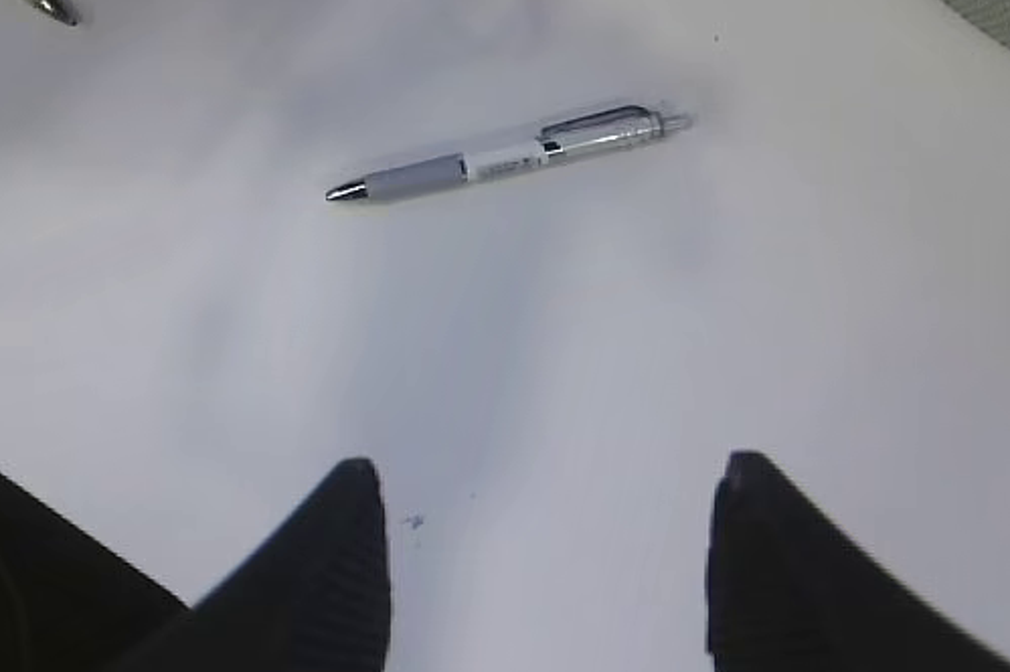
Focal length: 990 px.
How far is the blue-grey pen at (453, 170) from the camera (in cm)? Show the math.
True size ≈ 14.7 cm
Endpoints: (331, 201), (681, 114)
Apparent size = √((681 − 331)² + (201 − 114)²) = 361 px
Distance from the camera = focal length × true size / apparent size = 990 × 14.7 / 361 = 40.3 cm
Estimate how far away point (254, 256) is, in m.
0.391
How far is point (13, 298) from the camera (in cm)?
38.2
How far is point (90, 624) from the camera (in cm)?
43.0
